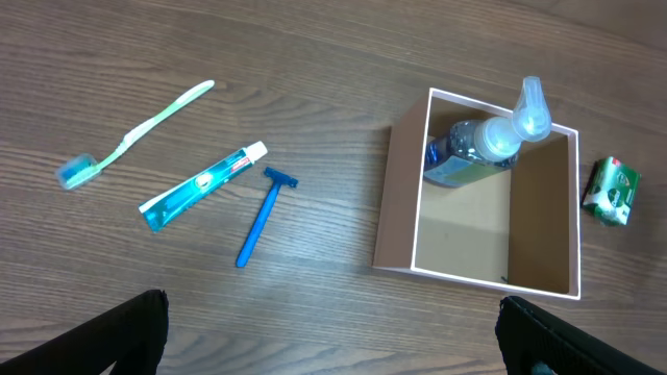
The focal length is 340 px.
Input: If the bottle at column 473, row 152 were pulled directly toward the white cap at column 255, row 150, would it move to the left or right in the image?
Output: left
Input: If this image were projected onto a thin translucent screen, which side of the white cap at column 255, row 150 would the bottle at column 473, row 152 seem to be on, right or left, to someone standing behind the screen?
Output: left
